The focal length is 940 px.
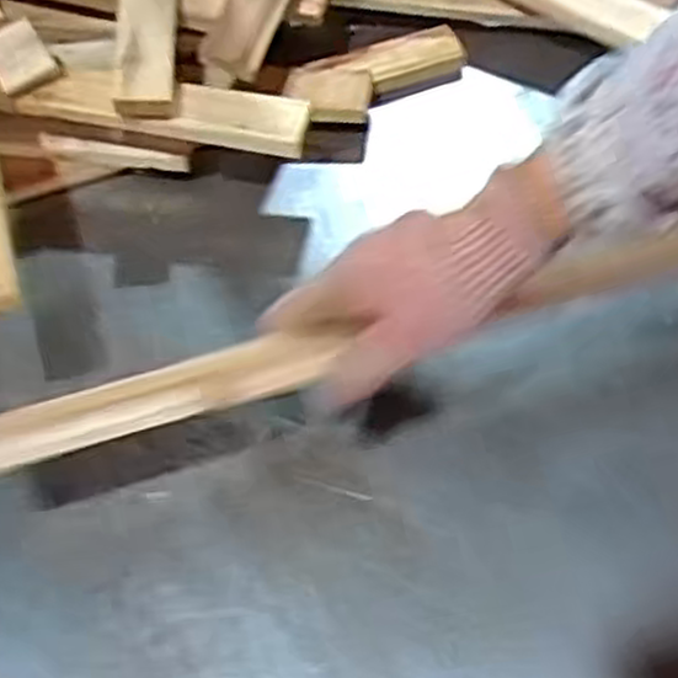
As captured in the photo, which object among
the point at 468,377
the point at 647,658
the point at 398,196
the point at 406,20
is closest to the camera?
the point at 647,658

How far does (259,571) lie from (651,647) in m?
0.217

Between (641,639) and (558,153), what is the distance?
10.19 inches

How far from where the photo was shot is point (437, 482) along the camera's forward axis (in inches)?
22.15

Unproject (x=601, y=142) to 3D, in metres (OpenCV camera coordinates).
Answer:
(0.120, -0.090, 0.436)

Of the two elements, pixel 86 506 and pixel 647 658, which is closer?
pixel 647 658

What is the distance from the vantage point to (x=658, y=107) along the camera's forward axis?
1.380ft

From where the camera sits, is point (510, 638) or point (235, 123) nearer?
point (510, 638)

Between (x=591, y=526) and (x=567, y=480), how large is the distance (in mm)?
31

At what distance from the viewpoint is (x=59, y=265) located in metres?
0.650

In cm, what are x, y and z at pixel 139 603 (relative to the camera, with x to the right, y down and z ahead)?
(-11.4, 15.2, 53.3)

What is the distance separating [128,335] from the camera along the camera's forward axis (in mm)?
634

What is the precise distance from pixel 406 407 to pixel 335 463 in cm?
5.9

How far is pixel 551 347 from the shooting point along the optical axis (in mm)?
607

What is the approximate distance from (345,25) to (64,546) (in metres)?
0.445

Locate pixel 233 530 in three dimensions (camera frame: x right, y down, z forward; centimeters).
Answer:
(-6.3, 11.4, 55.2)

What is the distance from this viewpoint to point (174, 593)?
535 millimetres

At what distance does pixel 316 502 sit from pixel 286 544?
3.1 centimetres

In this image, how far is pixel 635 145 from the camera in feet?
1.414

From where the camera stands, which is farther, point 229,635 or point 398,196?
point 398,196

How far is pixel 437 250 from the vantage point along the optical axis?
47.7 centimetres

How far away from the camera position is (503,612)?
52.0 cm

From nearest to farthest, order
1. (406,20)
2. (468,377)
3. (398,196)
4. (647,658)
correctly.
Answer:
(647,658), (468,377), (398,196), (406,20)
